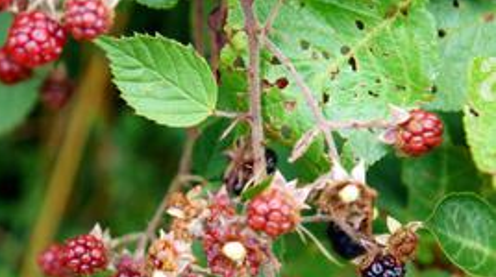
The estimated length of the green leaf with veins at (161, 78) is 36 mm.
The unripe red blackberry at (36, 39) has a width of 15 mm.
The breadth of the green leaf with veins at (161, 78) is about 22 mm.
